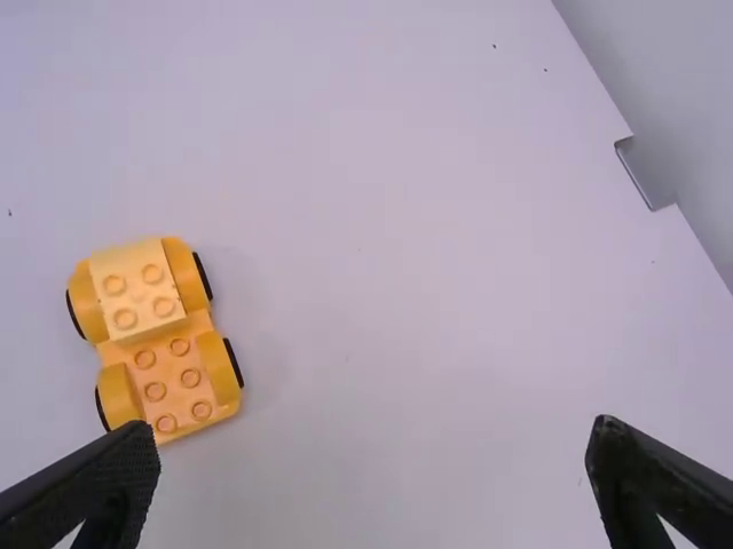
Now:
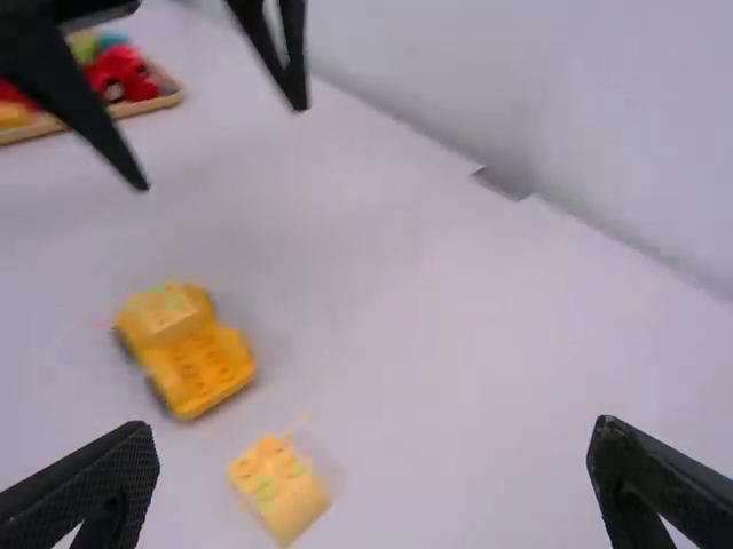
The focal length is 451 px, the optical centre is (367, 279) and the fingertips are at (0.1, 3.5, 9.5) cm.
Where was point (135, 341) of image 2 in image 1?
[87, 332]
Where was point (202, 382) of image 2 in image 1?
[168, 414]
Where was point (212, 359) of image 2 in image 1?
[189, 382]
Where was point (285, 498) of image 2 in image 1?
out of view
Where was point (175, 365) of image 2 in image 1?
[136, 380]
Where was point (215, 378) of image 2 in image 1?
[188, 411]
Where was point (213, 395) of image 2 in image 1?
[179, 435]
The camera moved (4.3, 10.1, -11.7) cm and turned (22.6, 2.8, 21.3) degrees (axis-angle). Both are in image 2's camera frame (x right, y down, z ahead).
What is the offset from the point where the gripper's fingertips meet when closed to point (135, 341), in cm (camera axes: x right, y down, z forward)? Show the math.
Match in image 1: (87, 332)
Lens distortion: small
Corrected for the turn = (87, 332) rotated by (-22.6, -2.8, -21.3) degrees = (82, 670)
Parallax in y = 670 − 341 = 329 px
Pixels from centre = 670 − 279 = 391 px
Depth = (focal length × move down − pixels from centre × move ahead) / parallax = (451 × 10.1 − 391 × (-11.7)) / 329 = (4555.1 − (-4574.7)) / 329 = 9129.8 / 329 = 27.8 cm
Right of the camera ≈ -14.5 cm
Down from the camera ≈ 3.8 cm
Offset = (right, down, depth) − fingertips = (-14.5, 3.8, 27.8) − (0.1, 3.5, 9.5) = (-14.6, 0.3, 18.3) cm
Between the fingers? no
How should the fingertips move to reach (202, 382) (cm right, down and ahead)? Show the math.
Match in image 1: (168, 414)
Lens distortion: small
Corrected for the turn = (168, 414) rotated by (-22.6, -2.8, -21.3) degrees = (203, 749)
Parallax in y = 749 − 382 = 367 px
Pixels from centre = 749 − 279 = 470 px
Depth = (focal length × move down − pixels from centre × move ahead) / parallax = (451 × 10.1 − 470 × (-11.7)) / 367 = (4555.1 − (-5499)) / 367 = 10054.1 / 367 = 27.4 cm
Right of the camera = (x − centre x) × depth / focal length = (202 − 367) × 27.4 / 451 = -10.0 cm
Down from the camera = (y − centre y) × depth / focal length = (382 − 279) × 27.4 / 451 = 6.3 cm
Offset = (right, down, depth) − fingertips = (-10.0, 6.3, 27.4) − (0.1, 3.5, 9.5) = (-10.1, 2.8, 17.9) cm
Between the fingers? no
